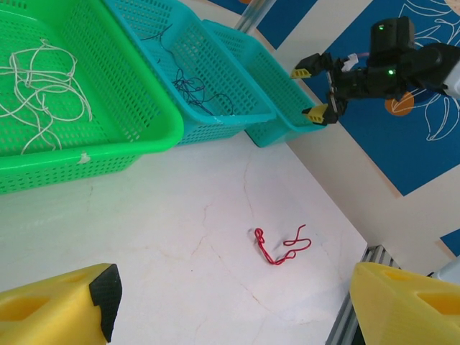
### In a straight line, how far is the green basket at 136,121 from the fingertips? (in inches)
About 13.3 inches.

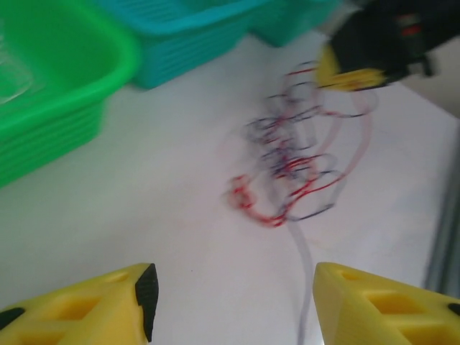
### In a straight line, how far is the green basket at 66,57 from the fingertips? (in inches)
About 12.4 inches.

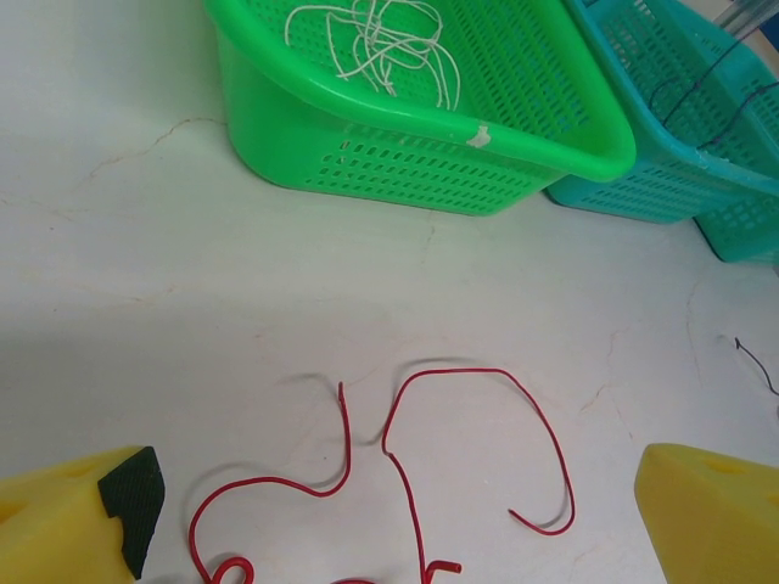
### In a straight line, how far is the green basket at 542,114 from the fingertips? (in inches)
About 12.3 inches.

